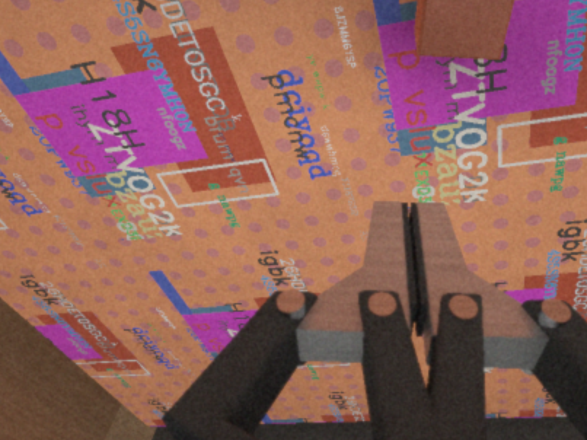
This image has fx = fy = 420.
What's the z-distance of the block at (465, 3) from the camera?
about 0.158 meters
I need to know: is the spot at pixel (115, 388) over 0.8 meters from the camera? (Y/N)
N
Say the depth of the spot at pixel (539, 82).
about 0.209 meters
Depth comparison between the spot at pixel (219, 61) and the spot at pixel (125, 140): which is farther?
the spot at pixel (125, 140)
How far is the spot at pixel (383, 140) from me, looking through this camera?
about 0.255 meters
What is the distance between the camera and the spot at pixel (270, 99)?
about 0.252 meters
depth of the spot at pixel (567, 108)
about 0.215 meters
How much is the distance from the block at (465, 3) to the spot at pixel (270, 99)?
about 0.128 meters
